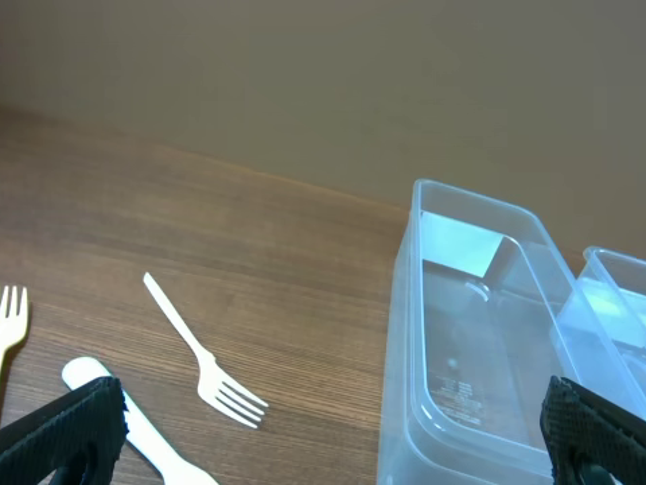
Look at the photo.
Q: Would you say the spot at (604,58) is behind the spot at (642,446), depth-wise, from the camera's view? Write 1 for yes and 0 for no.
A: 1
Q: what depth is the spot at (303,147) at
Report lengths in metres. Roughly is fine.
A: 0.60 m
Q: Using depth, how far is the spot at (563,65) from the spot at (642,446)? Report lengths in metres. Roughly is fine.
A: 0.57 m
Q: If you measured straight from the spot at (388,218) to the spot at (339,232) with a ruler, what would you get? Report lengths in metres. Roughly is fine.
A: 0.10 m
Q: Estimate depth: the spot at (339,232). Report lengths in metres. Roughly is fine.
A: 0.52 m
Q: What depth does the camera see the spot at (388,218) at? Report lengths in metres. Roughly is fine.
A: 0.59 m
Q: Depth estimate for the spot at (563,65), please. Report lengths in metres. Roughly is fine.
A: 0.52 m
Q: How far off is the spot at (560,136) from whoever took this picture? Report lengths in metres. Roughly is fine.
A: 0.56 m
